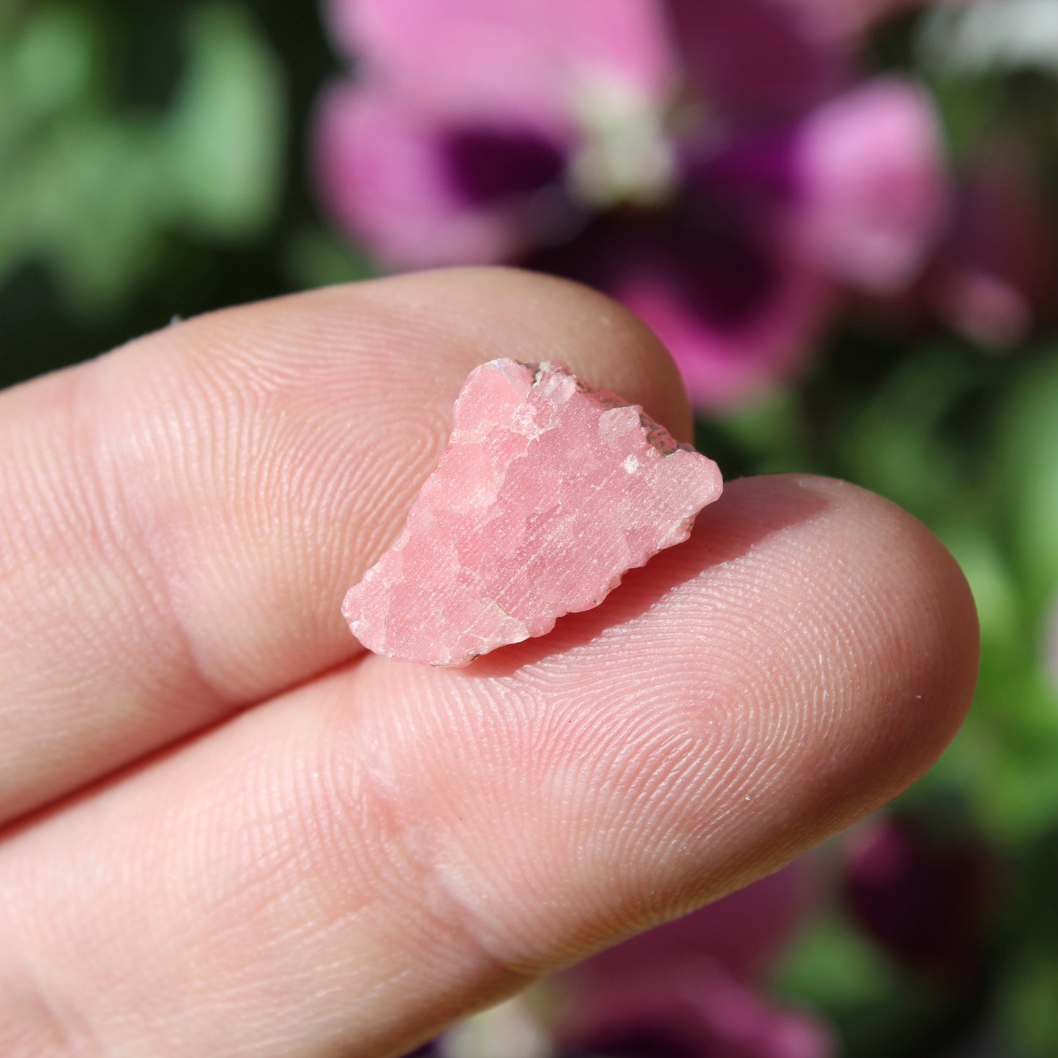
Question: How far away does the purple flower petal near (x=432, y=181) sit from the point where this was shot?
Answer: around 16.6 centimeters

